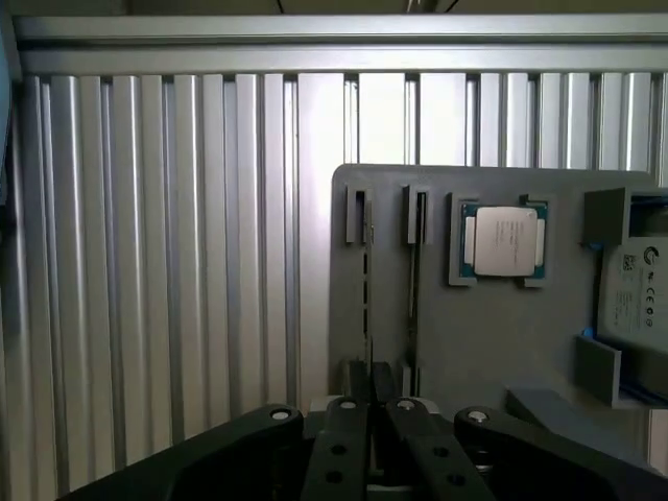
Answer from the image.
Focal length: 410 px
How far does the grey holder plate seen at [490, 344] lie from the point of view of this shot (centimetres)? Leave out the unit. Answer: 26.5
Does the hard drive seen at [638, 293] or the point at [110, 243] sit farther from the camera? Answer: point at [110, 243]
Please compute the straight-line distance between the ram seen at [366, 273] and the loose CPU seen at [502, 241]. (in centimetres) Leave out the unit. Answer: 8.5
What distance separates the point at [389, 336] from the camera (centimetres)? Leave out the unit. Answer: 26.5
If I'm looking through this camera, how far away is the point at [138, 313] (centimetres)? Leave out the unit. Answer: 27.3
What's the distance from my viewpoint to the ram seen at [366, 273] (centimetres)? Leave out the unit. Answer: 26.4
Depth reading at the loose CPU seen at [502, 241] (centimetres)? Leave out the unit. Answer: 24.9
Would you say the point at [174, 49] lies more than 10 cm from where the camera is? Answer: Yes
